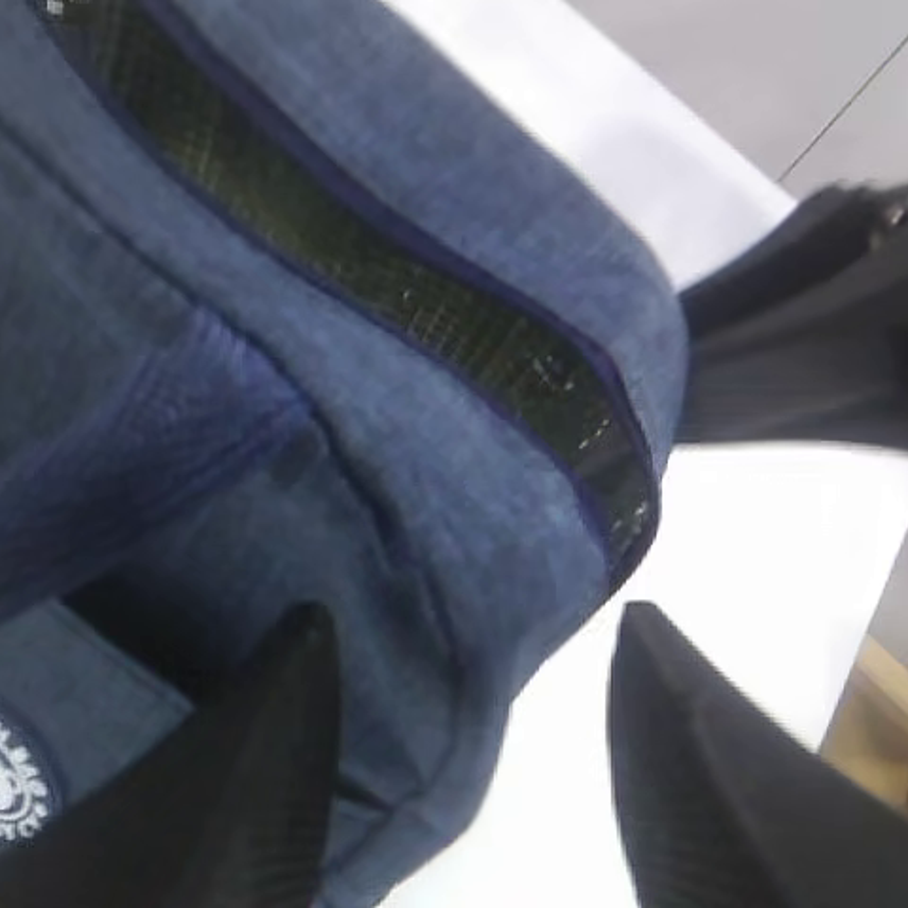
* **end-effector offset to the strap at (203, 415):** left by 0.033 metres, up by 0.034 metres, forward by 0.003 metres
